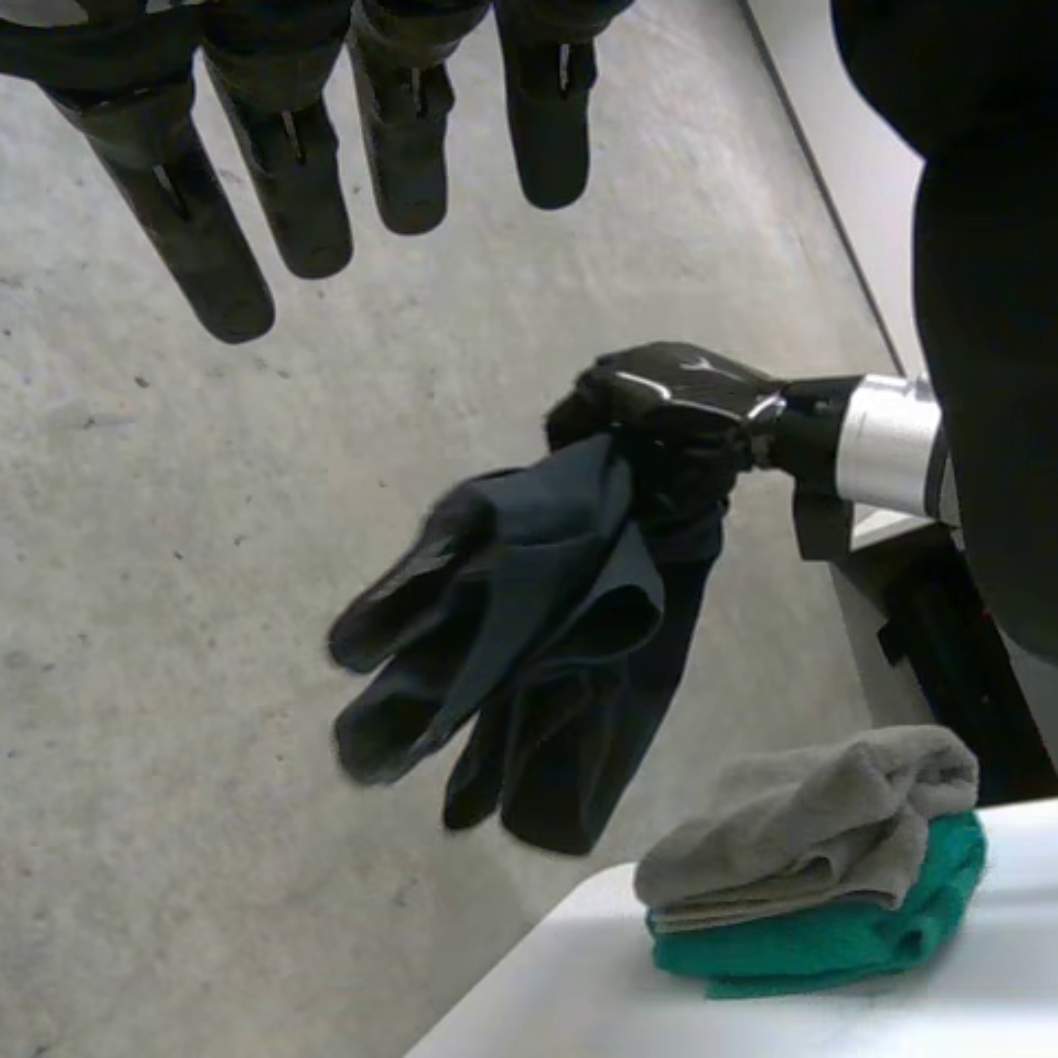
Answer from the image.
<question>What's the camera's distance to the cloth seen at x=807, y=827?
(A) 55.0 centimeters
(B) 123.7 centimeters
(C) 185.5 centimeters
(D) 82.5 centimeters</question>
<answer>(A)</answer>
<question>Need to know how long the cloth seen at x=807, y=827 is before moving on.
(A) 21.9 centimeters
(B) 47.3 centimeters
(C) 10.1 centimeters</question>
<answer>(A)</answer>
